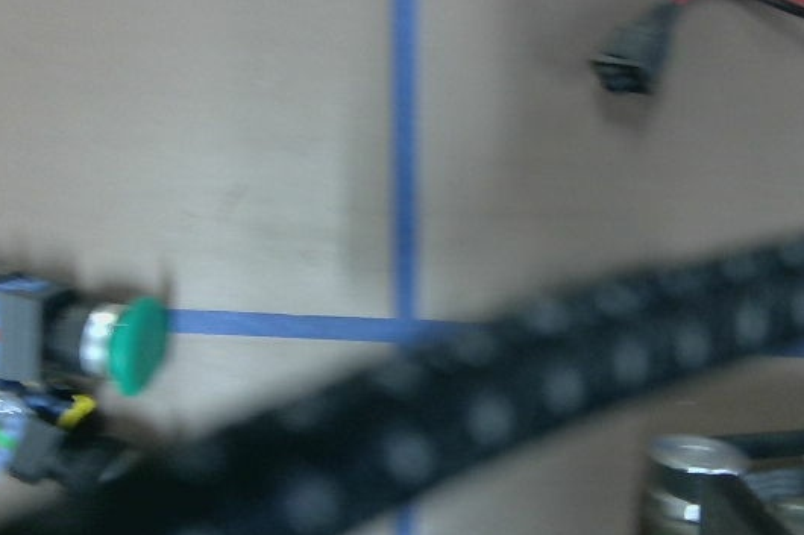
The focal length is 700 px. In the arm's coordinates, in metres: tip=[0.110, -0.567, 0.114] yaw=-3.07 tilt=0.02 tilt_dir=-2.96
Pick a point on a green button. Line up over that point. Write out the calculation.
Green button: at (138, 340)
Where the gripper would land: (465, 425)
Gap right in the image ~ -0.118 m
Gap up in the image ~ 0.012 m
Image right, in the arm's axes = (cos(yaw), sin(yaw)) = (cos(-3.07), sin(-3.07)) = (-0.997, -0.072)
Image up, in the arm's axes = (-sin(yaw), cos(yaw)) = (0.072, -0.997)
Move = gap right * image right + gap up * image up = -0.118 * (-0.997, -0.072) + 0.012 * (0.072, -0.997) = (0.119, -0.003) m
New position = tip + move = (0.110, -0.567) + (0.119, -0.003) = (0.229, -0.570) m
Length of the move = sqrt(0.119**2 + (-0.003)**2) = 0.119 m
Lined up before the move (within 0.02 m)? 0.119 >= 0.02, so no
